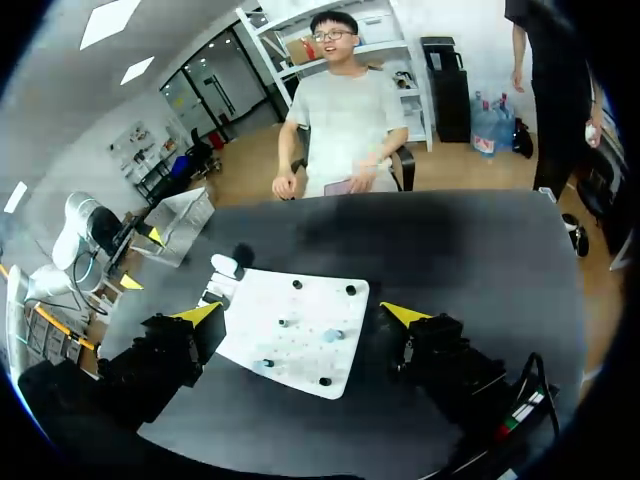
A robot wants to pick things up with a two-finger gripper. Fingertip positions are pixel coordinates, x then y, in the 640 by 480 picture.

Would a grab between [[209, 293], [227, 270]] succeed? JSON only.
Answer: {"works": false, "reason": "finger_hits_object"}

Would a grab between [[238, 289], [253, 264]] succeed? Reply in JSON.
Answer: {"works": false, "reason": "misses"}

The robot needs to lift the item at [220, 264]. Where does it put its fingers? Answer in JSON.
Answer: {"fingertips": [[223, 284], [239, 257]]}

